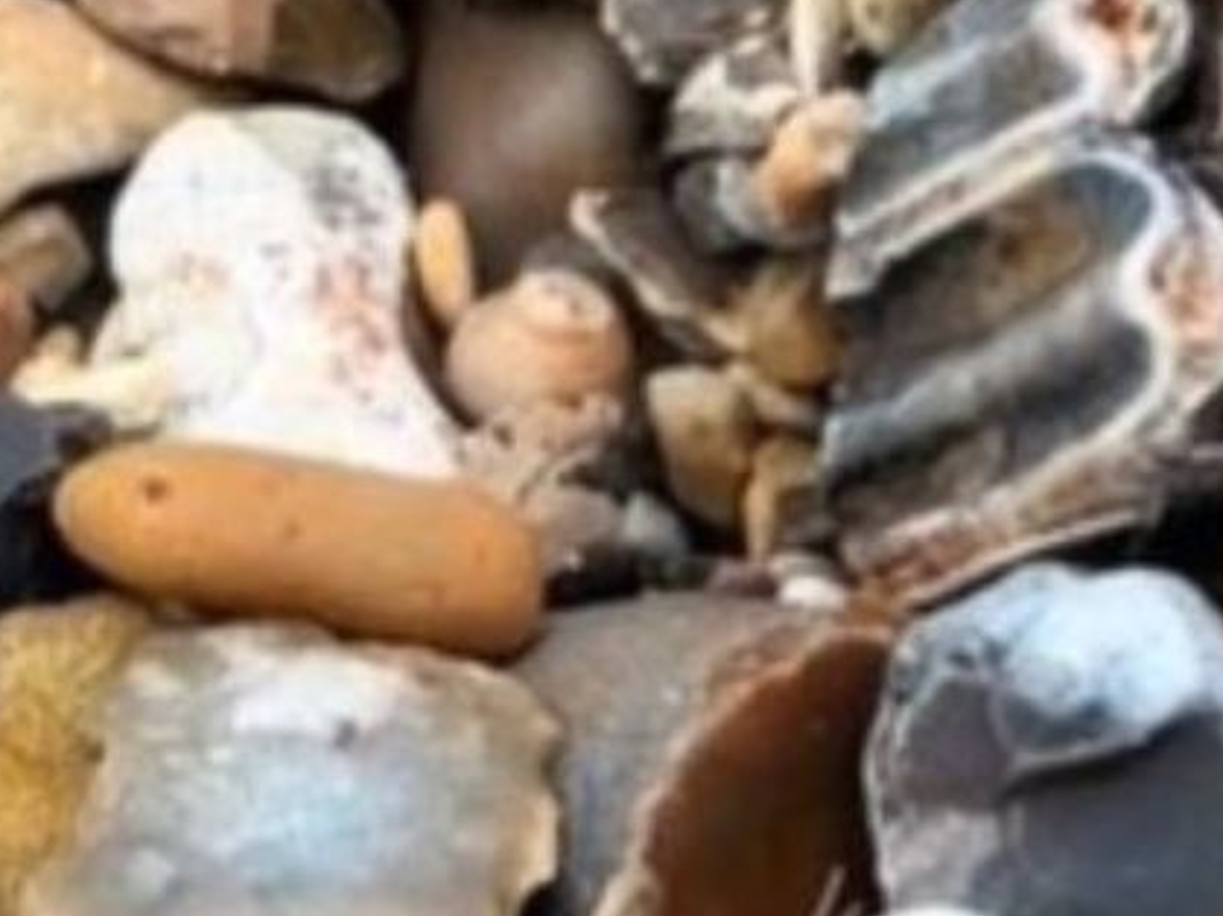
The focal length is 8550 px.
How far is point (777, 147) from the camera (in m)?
0.450
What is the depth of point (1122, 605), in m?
0.416
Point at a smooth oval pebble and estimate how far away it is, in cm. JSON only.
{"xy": [307, 544], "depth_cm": 43.1}
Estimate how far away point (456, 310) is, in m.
0.459
